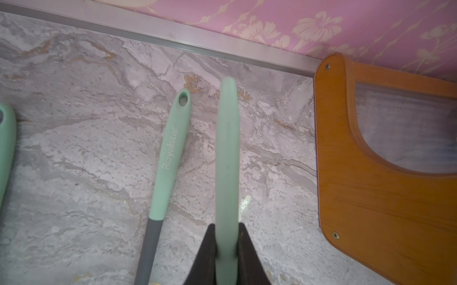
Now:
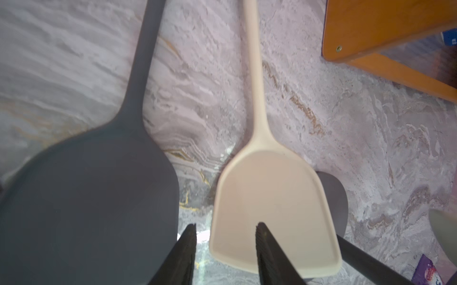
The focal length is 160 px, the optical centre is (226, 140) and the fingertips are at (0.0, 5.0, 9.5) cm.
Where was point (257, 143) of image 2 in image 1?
out of view
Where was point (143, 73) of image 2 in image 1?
out of view
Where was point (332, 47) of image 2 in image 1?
[329, 228]
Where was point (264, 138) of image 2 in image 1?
out of view
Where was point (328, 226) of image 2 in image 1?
out of view
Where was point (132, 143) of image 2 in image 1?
out of view
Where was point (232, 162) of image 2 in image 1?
out of view
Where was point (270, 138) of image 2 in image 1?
out of view
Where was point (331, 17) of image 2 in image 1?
[323, 194]
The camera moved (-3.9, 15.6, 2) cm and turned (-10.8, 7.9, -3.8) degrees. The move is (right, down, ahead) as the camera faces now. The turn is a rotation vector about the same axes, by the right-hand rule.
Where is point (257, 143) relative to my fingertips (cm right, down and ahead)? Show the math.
Same point in image 1: out of view, so can't triangulate
Depth ≈ 15.4 cm
Right of the camera = (x − centre x) × depth ÷ focal length = (257 − 226) × 15.4 ÷ 160 = 3.0 cm
Down from the camera = (y − centre y) × depth ÷ focal length = (143 − 140) × 15.4 ÷ 160 = 0.3 cm
From the fingertips = (right, down, depth) − fingertips = (3.0, 0.3, 15.4) − (0.0, 5.0, 9.5) = (3.0, -4.7, 5.9) cm
Between the fingers? no
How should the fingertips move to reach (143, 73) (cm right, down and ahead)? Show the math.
Same point in image 1: out of view, so can't triangulate
Depth ≈ 11.4 cm
Right of the camera ≈ -5.9 cm
Down from the camera ≈ -4.5 cm
From the fingertips = (right, down, depth) − fingertips = (-5.9, -4.5, 11.4) − (0.0, 5.0, 9.5) = (-5.9, -9.5, 1.9) cm
Between the fingers? no
